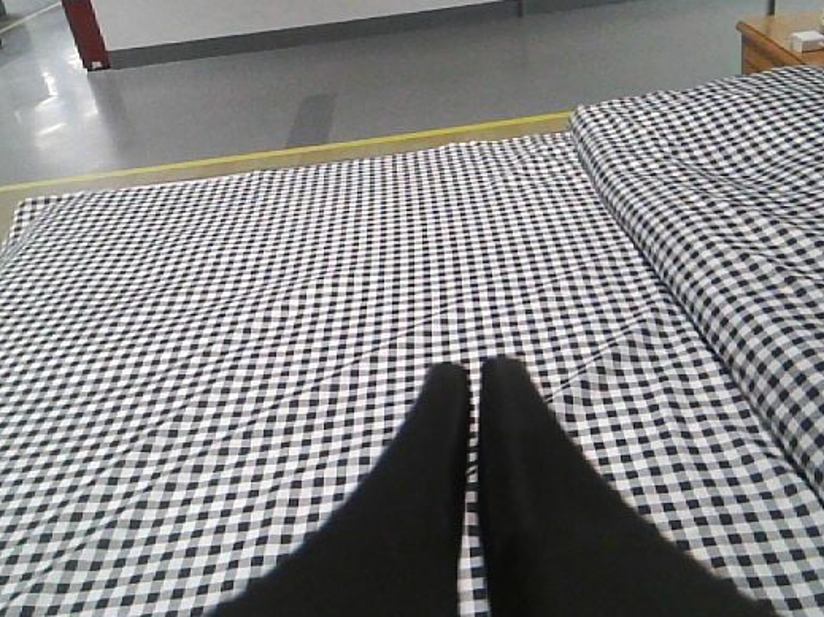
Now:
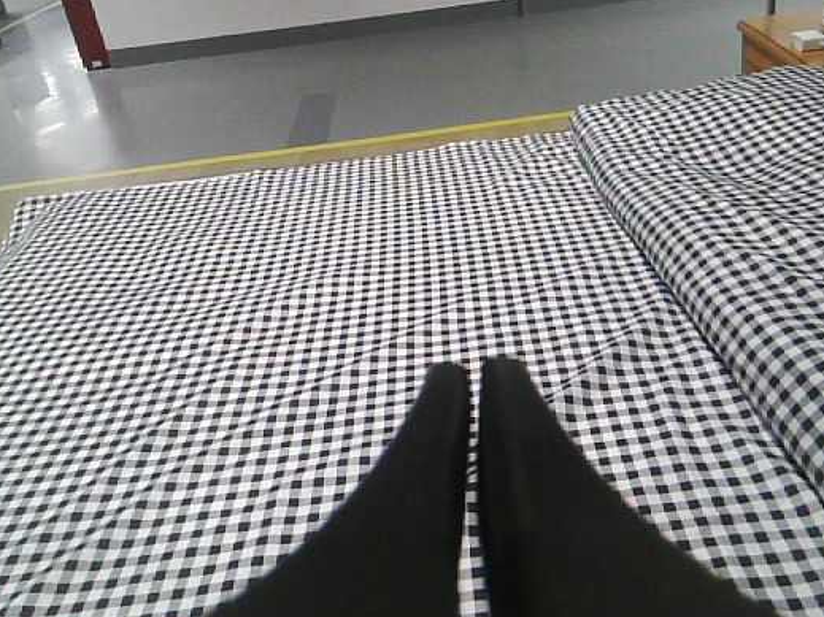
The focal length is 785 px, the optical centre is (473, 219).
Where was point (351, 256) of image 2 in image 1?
[351, 256]
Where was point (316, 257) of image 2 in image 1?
[316, 258]
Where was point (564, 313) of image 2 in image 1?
[564, 313]
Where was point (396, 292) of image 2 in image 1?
[396, 292]
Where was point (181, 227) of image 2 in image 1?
[181, 228]
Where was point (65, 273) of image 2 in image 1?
[65, 274]
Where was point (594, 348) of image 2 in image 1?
[594, 348]
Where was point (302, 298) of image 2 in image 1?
[302, 299]
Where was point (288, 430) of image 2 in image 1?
[288, 430]
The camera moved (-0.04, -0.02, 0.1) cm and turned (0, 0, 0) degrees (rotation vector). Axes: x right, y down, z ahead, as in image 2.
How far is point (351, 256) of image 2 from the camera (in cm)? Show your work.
In image 1: (351, 256)
Lens distortion: small
Corrected for the turn = (351, 256) rotated by (0, 0, 0) degrees = (351, 256)
Shift in x = 351 - 351 = 0 px, too small to triangulate
Estimated depth ≈ 112.9 cm
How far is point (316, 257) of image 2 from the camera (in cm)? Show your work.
In image 1: (316, 258)
Lens distortion: small
Corrected for the turn = (316, 258) rotated by (0, 0, 0) degrees = (316, 258)
Shift in y = 258 - 257 = 1 px, too small to triangulate
Estimated depth ≈ 113.8 cm
